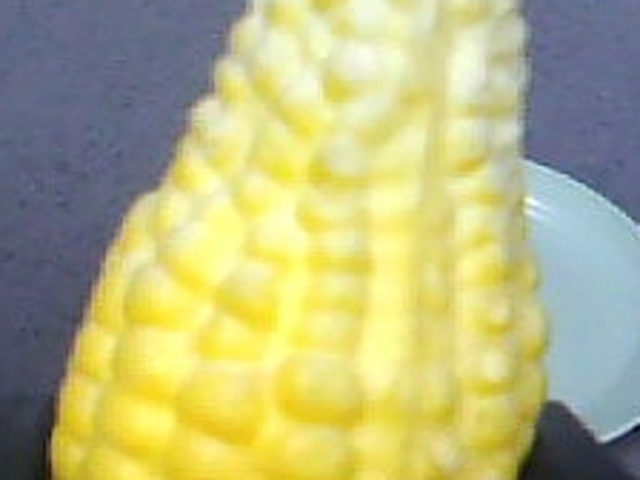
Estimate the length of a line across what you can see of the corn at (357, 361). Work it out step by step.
Actual span ~ 3.4 cm
Endpoints: (76, 345), (541, 373)
Span in the image = sqrt((541 - 76)**2 + (373 - 345)**2) = 466 px
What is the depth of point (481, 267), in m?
0.10
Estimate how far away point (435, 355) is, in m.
0.10
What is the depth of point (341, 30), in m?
0.10
